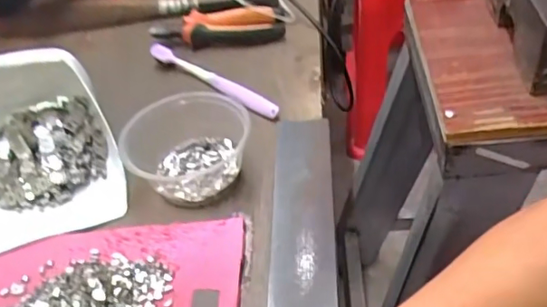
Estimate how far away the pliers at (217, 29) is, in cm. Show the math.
Edges: (149, 32), (285, 23)
True size across the line of sight ≈ 15.5 cm
Size in the image = √((285 - 149)² + (32 - 23)²) = 136 px
Focal length ≈ 550 px
Distance from the camera = focal length × true size / size in the image = 550 × 15.5 / 136 = 62.7 cm
